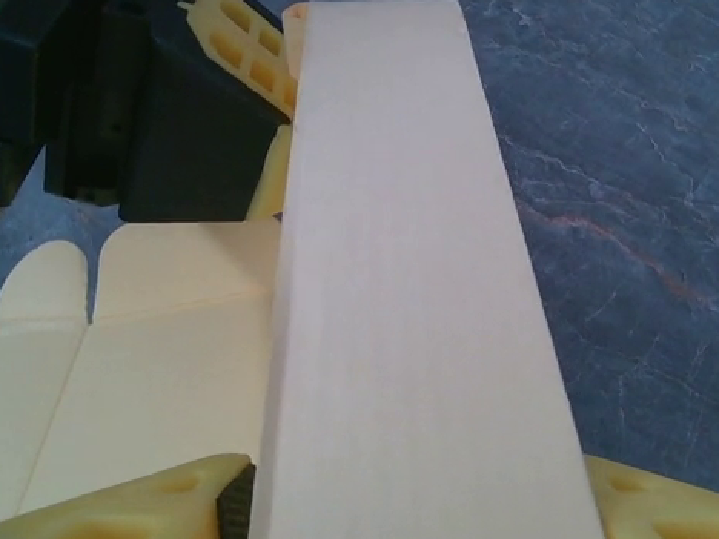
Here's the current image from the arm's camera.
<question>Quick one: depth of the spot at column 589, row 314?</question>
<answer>278 millimetres.</answer>
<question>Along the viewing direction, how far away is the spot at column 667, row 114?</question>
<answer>334 millimetres.</answer>
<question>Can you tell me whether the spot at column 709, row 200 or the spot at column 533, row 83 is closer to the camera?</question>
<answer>The spot at column 709, row 200.</answer>
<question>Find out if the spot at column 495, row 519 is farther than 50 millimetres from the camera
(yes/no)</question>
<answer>Yes.</answer>
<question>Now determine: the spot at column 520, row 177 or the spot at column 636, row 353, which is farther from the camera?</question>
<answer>The spot at column 520, row 177.</answer>
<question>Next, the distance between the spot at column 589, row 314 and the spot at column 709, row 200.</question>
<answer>97 millimetres.</answer>
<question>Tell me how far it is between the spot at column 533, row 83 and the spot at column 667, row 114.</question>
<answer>80 millimetres.</answer>
